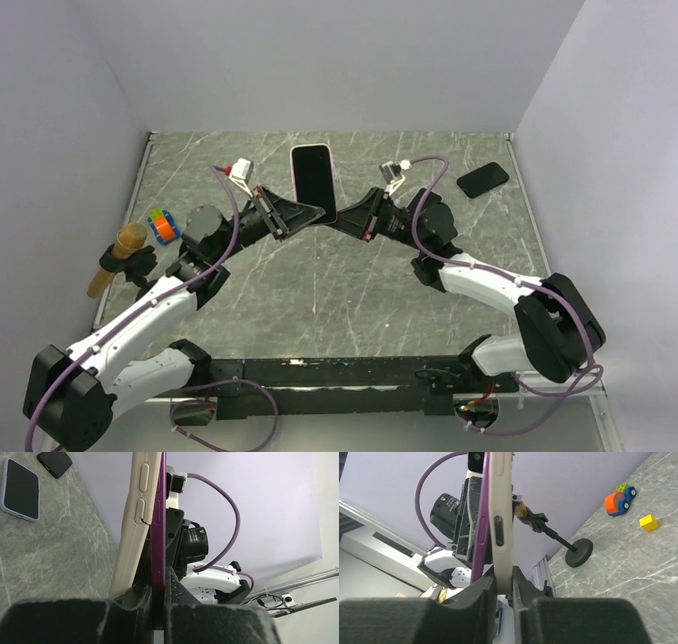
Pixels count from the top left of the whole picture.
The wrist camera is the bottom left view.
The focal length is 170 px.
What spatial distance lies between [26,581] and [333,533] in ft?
3.738

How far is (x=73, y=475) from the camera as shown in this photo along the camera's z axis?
2.121 ft

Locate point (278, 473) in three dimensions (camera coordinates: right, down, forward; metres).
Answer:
(0.439, -0.305, 0.685)

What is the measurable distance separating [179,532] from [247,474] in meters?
0.615

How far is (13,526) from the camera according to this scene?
37.0cm

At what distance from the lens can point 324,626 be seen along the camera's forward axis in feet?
3.281

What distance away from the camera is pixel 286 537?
78.0cm

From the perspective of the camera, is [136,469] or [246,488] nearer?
[136,469]

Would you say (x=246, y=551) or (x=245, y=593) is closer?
(x=245, y=593)

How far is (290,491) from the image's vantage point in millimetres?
711

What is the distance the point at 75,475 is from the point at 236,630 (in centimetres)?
79.0

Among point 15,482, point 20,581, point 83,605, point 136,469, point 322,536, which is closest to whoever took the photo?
point 83,605

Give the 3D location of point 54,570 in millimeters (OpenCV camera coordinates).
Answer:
(-285, 53, 424)

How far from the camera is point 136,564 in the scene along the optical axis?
0.308 ft

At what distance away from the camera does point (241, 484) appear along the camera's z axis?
2.296ft

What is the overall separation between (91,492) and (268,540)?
813 millimetres

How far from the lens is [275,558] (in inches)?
32.09
